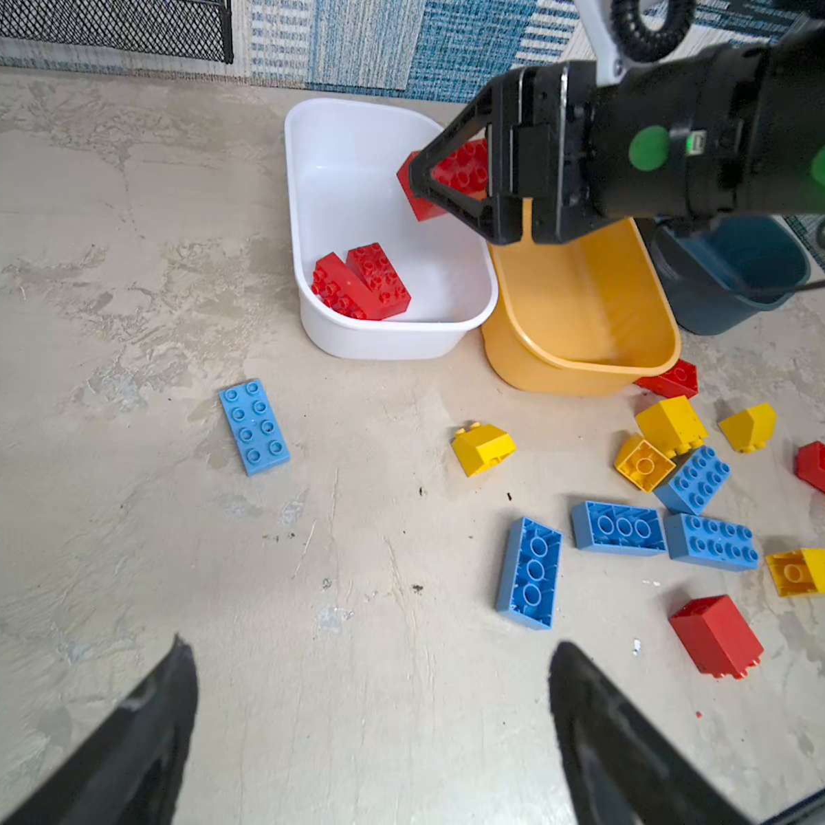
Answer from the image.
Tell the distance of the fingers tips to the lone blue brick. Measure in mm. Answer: approx. 257 millimeters
